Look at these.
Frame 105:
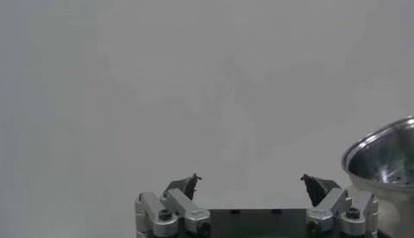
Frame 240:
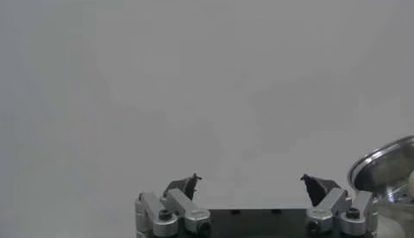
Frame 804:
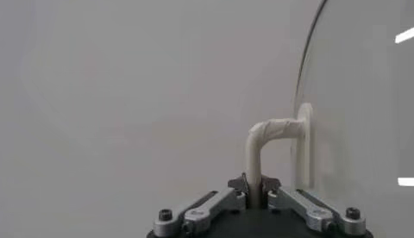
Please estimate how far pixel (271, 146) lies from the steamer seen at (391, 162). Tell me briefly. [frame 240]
Roughly 10.0 inches.
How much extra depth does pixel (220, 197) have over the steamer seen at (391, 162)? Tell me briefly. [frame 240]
The gap is 9.2 inches.
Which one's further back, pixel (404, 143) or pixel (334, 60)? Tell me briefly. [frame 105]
The more distant is pixel (334, 60).
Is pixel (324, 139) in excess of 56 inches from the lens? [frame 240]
no
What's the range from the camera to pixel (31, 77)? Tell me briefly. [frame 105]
The camera is 26.2 inches from pixel (31, 77).
